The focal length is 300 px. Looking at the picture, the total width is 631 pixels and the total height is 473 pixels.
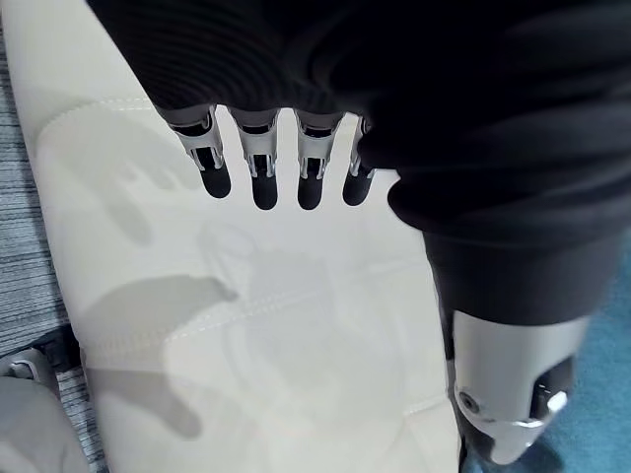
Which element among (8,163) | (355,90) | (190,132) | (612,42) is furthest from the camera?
(8,163)

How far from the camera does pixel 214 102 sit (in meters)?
0.091

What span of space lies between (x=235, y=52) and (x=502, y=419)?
11.3 centimetres

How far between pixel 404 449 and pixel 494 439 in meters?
0.267

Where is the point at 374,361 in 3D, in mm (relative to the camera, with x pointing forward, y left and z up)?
(300, -51, -116)

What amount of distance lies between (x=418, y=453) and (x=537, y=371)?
30.2cm

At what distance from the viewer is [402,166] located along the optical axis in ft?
0.206

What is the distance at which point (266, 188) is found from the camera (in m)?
0.164

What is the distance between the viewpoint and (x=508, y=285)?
0.202 feet

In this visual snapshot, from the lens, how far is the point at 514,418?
7.8 centimetres

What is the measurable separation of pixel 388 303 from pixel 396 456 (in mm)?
151

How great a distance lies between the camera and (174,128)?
0.374 ft

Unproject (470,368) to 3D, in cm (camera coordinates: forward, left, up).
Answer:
(7.7, -3.8, -3.1)

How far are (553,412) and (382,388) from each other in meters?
0.244

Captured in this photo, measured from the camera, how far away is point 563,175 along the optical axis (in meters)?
0.051

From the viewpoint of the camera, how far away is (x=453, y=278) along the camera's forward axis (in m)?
0.068

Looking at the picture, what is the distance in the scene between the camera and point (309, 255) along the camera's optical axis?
0.287 meters

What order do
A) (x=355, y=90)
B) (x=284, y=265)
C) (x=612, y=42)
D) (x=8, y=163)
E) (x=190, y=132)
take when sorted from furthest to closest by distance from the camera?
(x=8, y=163) > (x=284, y=265) > (x=190, y=132) > (x=355, y=90) > (x=612, y=42)

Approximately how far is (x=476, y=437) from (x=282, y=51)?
0.111 metres

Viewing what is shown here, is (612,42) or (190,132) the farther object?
(190,132)

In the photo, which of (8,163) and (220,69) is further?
(8,163)

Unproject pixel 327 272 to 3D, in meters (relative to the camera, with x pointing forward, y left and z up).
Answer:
(0.291, -0.004, -0.026)
